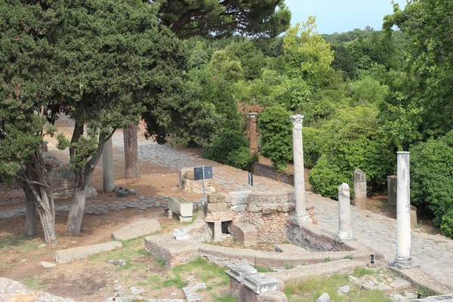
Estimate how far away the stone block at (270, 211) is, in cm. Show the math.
Endpoints: (262, 211), (276, 210)
Physical size ≈ 38.5 cm
Size in pixels = √((276 − 262)² + (211 − 210)²) = 14 px
Focal length ≈ 530 px
Depth = focal length × physical size ÷ size in pixels = 530 × 38.5 ÷ 14 = 1457.5 cm
